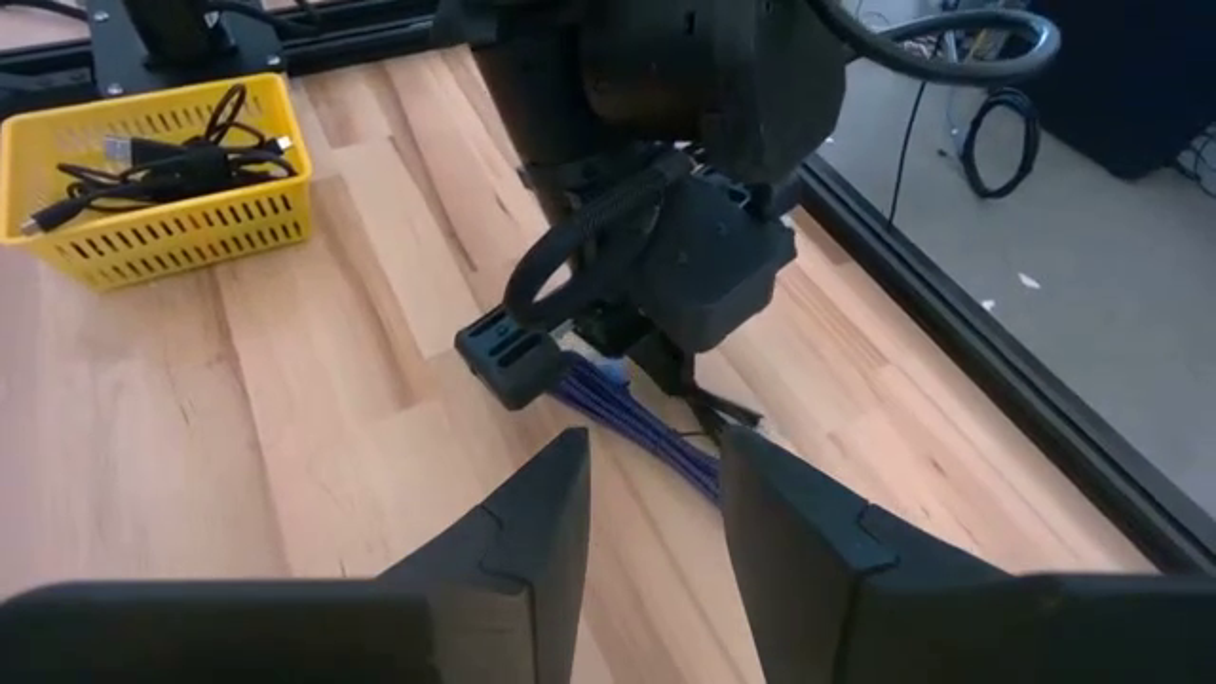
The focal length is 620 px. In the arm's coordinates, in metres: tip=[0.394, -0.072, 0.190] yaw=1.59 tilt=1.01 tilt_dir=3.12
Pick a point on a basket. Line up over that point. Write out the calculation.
Basket: pixel (128, 247)
Where the gripper would land: (597, 664)
Gap right in the image: about -0.265 m
Gap up in the image: about 0.197 m
Image right, in the arm's axes = (cos(yaw), sin(yaw)) = (cos(1.59), sin(1.59)) = (-0.019, 1.000)
Image up, in the arm's axes = (-sin(yaw), cos(yaw)) = (-1.000, -0.019)
Move = gap right * image right + gap up * image up = -0.265 * (-0.019, 1.000) + 0.197 * (-1.000, -0.019) = (-0.192, -0.269) m
Goal = tip + move = (0.394, -0.072) + (-0.192, -0.269) = (0.202, -0.341) m
Length of the move = sqrt((-0.192)^2 + (-0.269)^2) = 0.330 m
Lined up already (within 0.02 m)? 0.330 >= 0.02, so no
